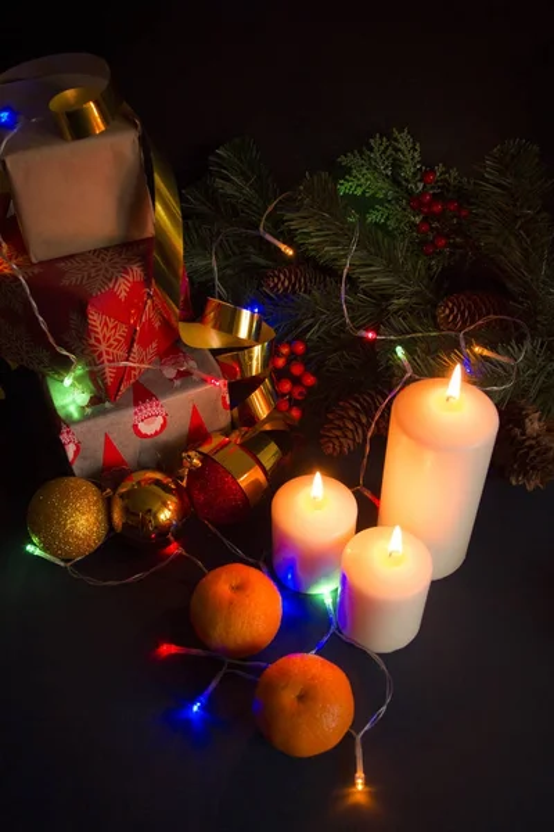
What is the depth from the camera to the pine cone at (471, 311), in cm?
99.7
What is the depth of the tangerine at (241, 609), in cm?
80.1
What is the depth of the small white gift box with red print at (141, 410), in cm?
96.0
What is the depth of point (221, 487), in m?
0.921
